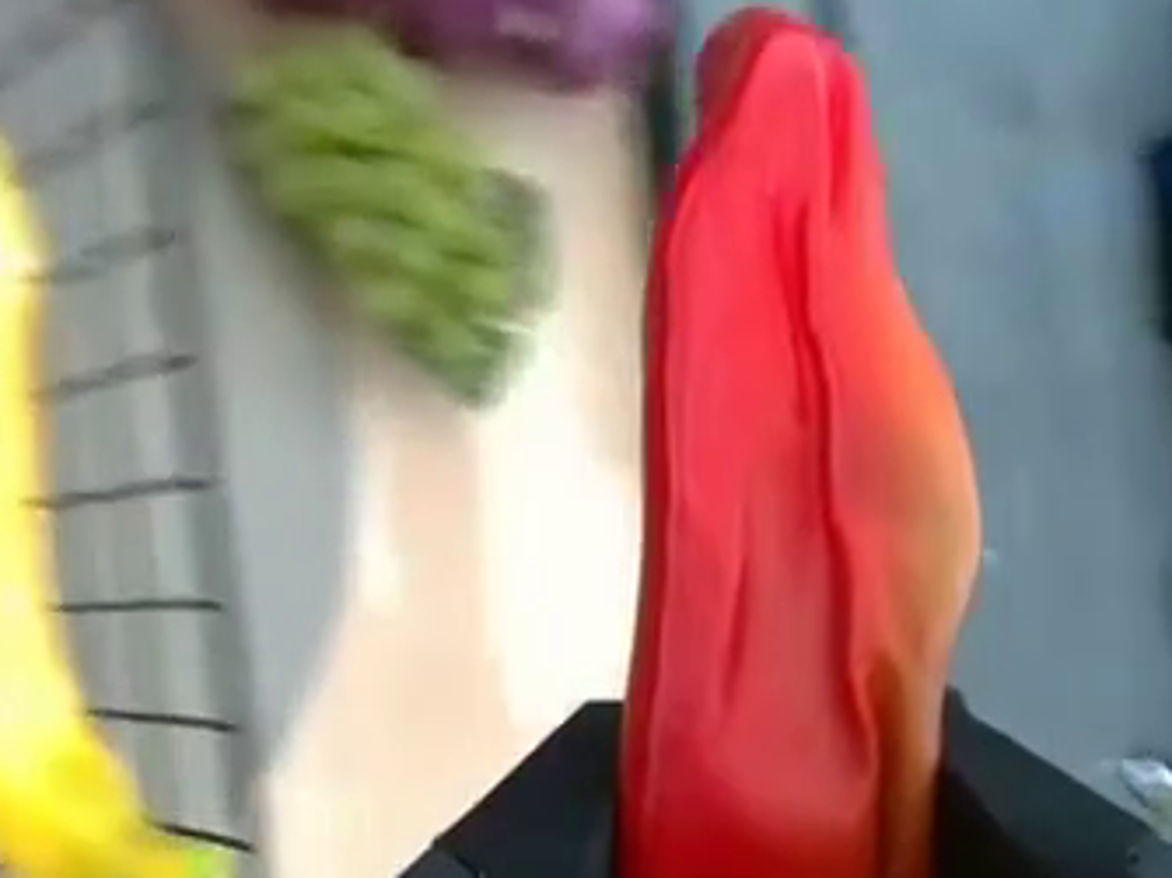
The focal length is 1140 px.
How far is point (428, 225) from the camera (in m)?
0.38
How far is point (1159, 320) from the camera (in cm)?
286.9
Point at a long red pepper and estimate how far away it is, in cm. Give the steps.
Position in the image: (774, 397)
Endpoints: (640, 601), (959, 612)
Size in the image = sqrt((959 - 640)^2 + (612 - 601)^2) = 319 px
Actual size: about 2.9 cm
Distance from the camera = focal length * actual size / size in the image = 1140 * 2.9 / 319 = 10.4 cm
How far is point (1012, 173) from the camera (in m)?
2.46
